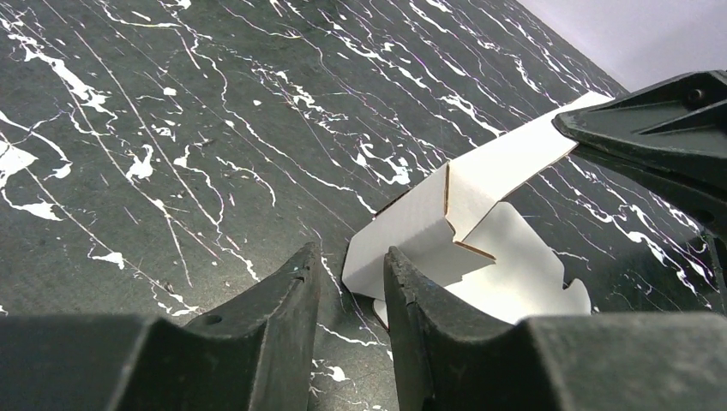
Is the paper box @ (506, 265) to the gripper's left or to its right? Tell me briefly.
To bring the tool in line with the paper box @ (506, 265), nudge it right.
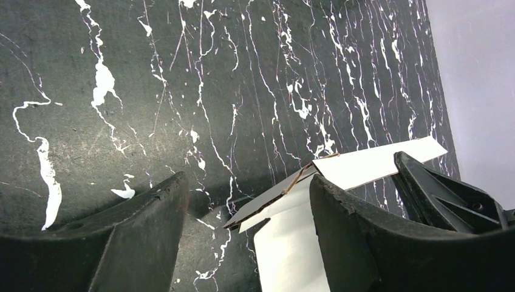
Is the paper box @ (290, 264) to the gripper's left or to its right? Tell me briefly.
To bring the tool in line with the paper box @ (290, 264), nudge it right.
